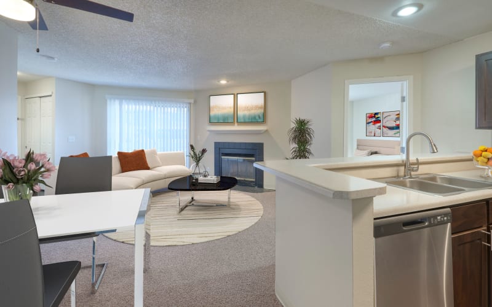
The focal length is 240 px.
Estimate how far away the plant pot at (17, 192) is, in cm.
134.2
